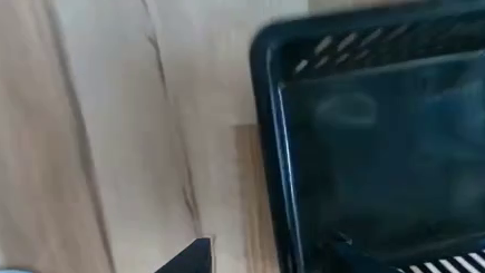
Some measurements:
To land the fingertips on the black basket at (420, 95), translate the gripper 66 millimetres to the right, 41 millimetres up and 56 millimetres forward.
